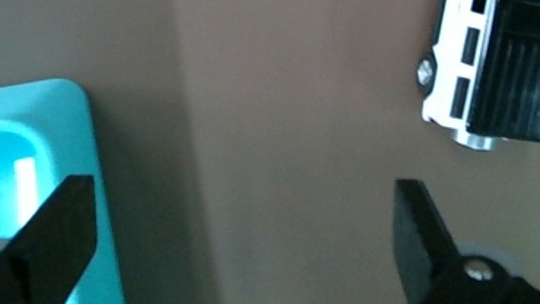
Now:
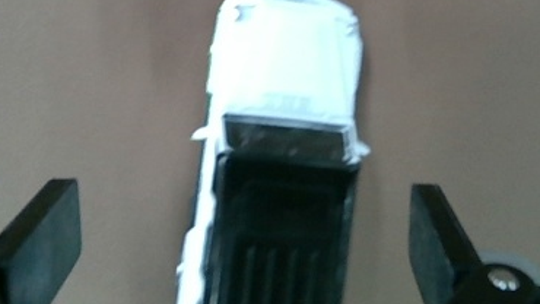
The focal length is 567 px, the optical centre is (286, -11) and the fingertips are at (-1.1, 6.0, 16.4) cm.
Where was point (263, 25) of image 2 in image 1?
out of view
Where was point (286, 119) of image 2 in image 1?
out of view
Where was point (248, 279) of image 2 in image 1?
[508, 58]
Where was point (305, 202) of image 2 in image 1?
out of view
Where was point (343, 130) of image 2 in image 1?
out of view
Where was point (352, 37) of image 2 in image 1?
out of view
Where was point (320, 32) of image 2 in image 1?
out of view
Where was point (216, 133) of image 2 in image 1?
out of view
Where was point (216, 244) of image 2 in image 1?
[491, 35]
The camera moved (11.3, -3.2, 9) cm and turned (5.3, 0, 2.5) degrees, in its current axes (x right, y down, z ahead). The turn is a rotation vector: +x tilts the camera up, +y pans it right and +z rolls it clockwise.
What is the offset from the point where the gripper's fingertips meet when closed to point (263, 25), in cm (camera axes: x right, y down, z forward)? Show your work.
In image 1: out of view, so can't triangulate
Depth by eye ~ 18.5 cm
Right of the camera = (x - centre x) * depth / focal length = (263 - 286) * 18.5 / 567 = -0.8 cm
Down from the camera = (y - centre y) * depth / focal length = (25 - (-11)) * 18.5 / 567 = 1.2 cm
Offset = (right, down, depth) - fingertips = (-0.8, 1.2, 18.5) - (-1.1, 6.0, 16.4) = (0.3, -4.8, 2.1) cm
If I closed now, would that point be between the fingertips? no
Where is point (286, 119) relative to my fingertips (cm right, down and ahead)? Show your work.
In image 1: out of view, so can't triangulate
Depth by eye ~ 18.0 cm
Right of the camera = (x - centre x) * depth / focal length = (286 - 286) * 18.0 / 567 = 0.0 cm
Down from the camera = (y - centre y) * depth / focal length = (119 - (-11)) * 18.0 / 567 = 4.1 cm
Offset = (right, down, depth) - fingertips = (0.0, 4.1, 18.0) - (-1.1, 6.0, 16.4) = (1.1, -1.9, 1.6) cm
If I closed now, would that point be between the fingertips? no
